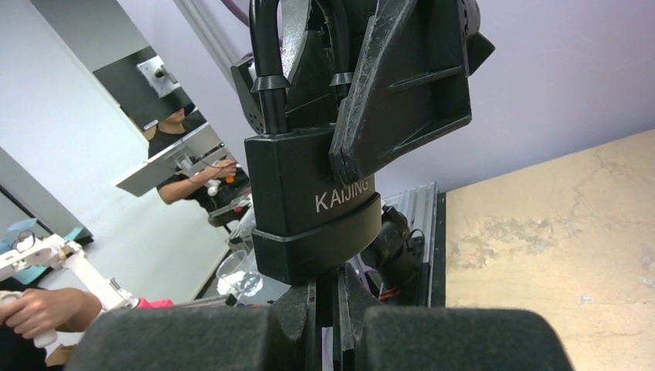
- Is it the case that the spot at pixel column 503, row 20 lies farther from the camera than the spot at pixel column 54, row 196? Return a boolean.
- False
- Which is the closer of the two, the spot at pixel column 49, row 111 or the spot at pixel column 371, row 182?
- The spot at pixel column 371, row 182.
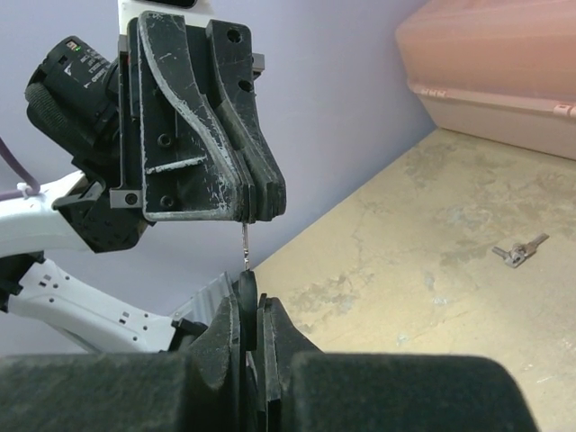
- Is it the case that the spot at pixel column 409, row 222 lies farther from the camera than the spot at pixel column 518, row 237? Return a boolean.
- True
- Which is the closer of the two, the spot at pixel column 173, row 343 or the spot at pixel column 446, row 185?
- The spot at pixel column 173, row 343.
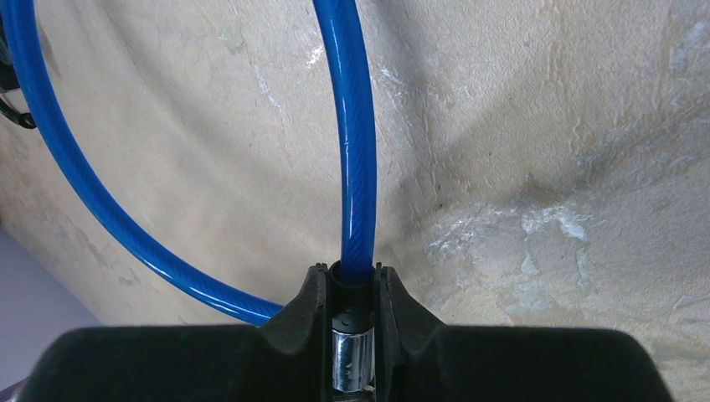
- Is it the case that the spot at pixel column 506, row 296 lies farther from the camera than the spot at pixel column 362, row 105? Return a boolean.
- True
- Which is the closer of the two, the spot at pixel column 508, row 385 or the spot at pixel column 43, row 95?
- The spot at pixel column 508, row 385.
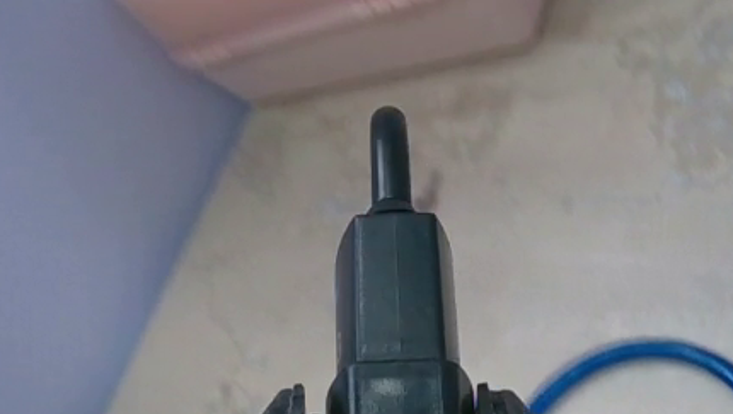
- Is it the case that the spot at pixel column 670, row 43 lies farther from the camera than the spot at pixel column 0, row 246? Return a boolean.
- False
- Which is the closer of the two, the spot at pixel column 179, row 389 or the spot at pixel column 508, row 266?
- The spot at pixel column 508, row 266.
